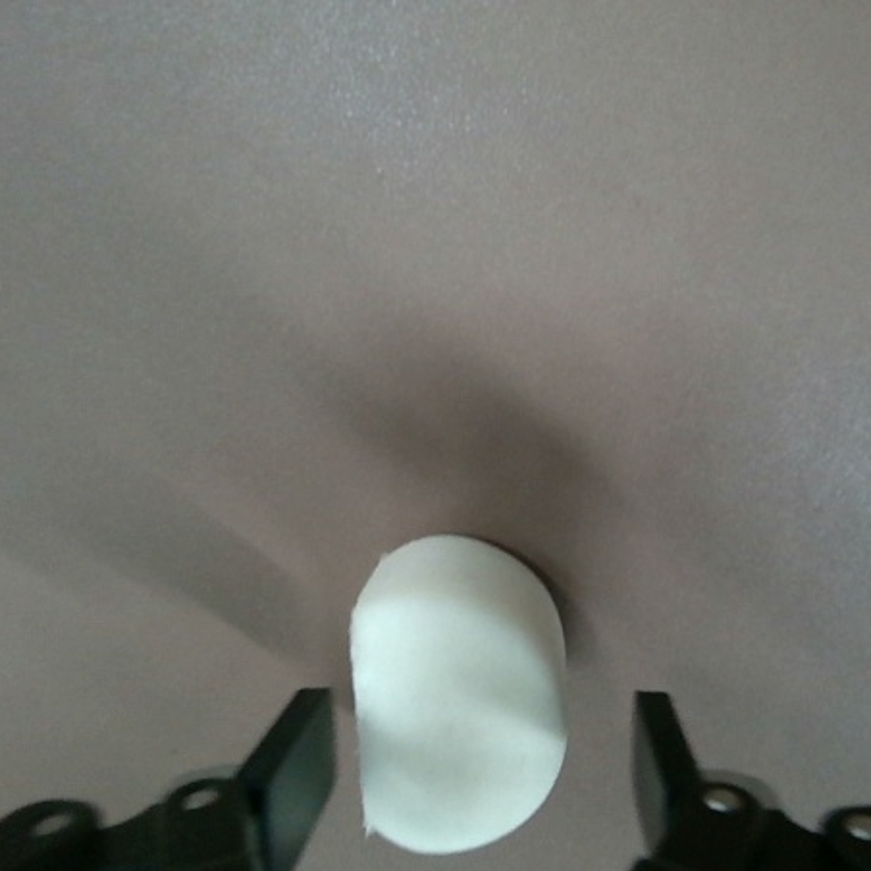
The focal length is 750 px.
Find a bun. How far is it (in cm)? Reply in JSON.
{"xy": [461, 694], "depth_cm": 14.0}
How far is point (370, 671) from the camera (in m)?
0.143
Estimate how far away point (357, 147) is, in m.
0.148
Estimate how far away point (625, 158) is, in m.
0.148
